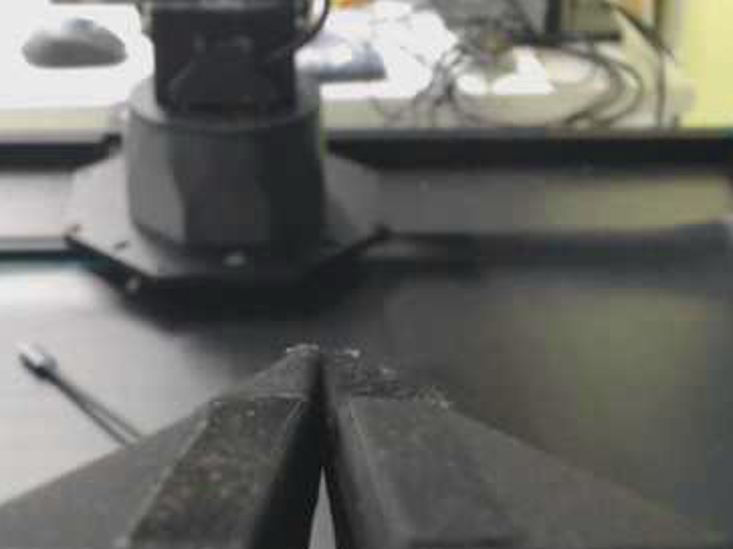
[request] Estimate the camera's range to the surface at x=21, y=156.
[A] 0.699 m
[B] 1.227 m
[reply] A
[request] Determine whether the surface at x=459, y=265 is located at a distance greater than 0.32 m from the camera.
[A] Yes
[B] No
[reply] A
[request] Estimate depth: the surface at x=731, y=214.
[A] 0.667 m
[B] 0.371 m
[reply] A
